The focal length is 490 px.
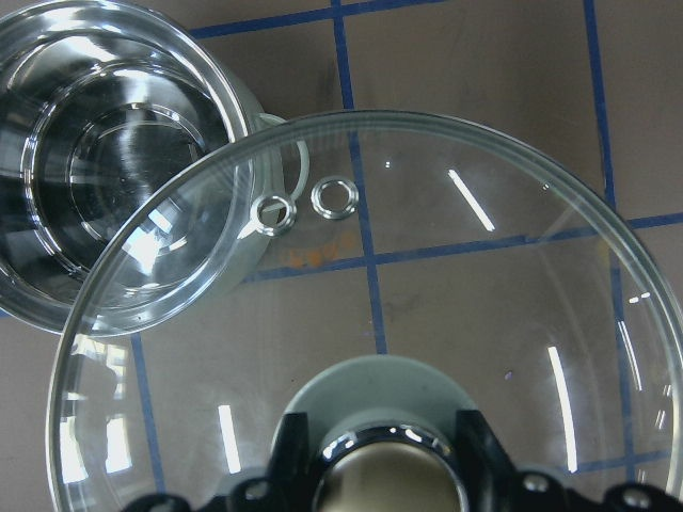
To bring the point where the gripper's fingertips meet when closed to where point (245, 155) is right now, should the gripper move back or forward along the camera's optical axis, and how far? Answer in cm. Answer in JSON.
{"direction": "forward", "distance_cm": 2.6}

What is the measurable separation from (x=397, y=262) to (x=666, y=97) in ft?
0.977

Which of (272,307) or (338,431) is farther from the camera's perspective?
(272,307)

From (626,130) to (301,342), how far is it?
365 millimetres

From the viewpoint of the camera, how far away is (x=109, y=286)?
189 millimetres

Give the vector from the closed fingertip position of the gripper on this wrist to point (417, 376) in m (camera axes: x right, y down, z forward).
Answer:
(0.010, -0.022, -0.010)

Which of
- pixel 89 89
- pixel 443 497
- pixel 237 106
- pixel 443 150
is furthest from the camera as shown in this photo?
pixel 89 89

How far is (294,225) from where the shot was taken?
22.5 centimetres

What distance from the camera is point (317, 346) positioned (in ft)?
1.535

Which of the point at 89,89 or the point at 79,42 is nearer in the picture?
the point at 79,42

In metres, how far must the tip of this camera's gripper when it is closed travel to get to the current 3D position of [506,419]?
0.347

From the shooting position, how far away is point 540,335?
43.4 centimetres

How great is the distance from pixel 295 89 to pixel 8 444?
0.462 m

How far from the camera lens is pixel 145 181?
0.444 metres

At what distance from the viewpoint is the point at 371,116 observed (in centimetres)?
18.1

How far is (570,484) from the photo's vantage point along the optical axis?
41.3 centimetres

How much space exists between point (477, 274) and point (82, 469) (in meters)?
0.347

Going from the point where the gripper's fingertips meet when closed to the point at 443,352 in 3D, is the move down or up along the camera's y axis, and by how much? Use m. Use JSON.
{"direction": "down", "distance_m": 0.037}

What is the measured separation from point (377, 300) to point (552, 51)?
0.286m

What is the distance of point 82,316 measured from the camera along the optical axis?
0.184m

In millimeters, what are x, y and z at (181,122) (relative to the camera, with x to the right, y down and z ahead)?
(-146, -115, 434)

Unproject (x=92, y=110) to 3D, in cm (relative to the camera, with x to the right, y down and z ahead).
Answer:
(-22.3, -12.4, 42.9)

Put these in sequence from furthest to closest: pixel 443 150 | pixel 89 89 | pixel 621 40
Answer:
pixel 621 40, pixel 89 89, pixel 443 150

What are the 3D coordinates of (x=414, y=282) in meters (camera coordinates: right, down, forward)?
(0.063, 0.028, 0.465)

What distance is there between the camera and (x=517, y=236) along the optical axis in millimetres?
424

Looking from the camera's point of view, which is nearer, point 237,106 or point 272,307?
point 237,106

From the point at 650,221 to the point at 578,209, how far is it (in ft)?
1.152
